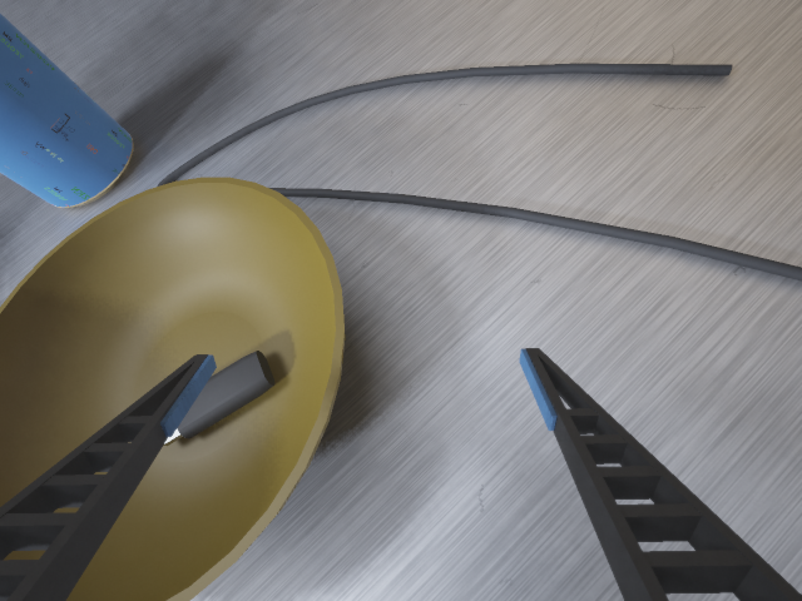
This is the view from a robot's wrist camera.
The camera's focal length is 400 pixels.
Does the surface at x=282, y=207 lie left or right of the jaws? left
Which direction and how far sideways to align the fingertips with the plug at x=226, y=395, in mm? left: 60 millimetres
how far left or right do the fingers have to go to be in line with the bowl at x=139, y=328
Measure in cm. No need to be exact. left: 12 centimetres
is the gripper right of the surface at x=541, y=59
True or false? false
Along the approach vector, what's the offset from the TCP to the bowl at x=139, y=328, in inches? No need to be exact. ~3 inches
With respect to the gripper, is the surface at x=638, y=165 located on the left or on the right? right
